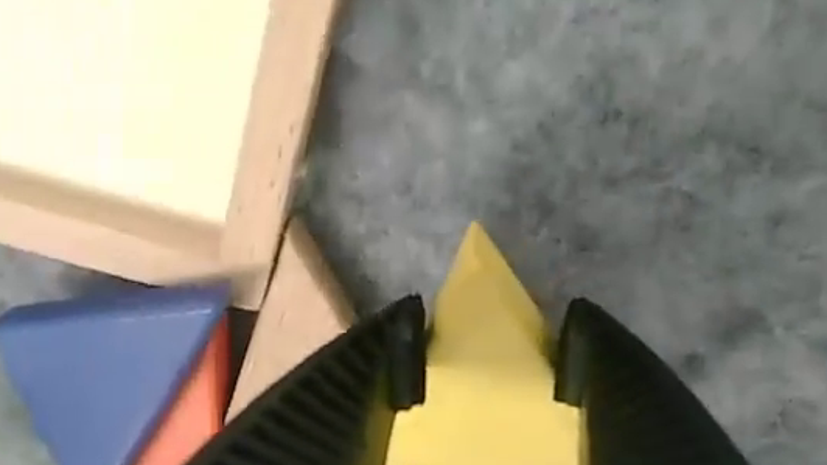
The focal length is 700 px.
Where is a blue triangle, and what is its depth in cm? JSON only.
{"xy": [95, 367], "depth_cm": 12.7}
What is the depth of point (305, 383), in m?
0.100
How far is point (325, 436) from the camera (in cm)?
9.1
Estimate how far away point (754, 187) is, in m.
0.128
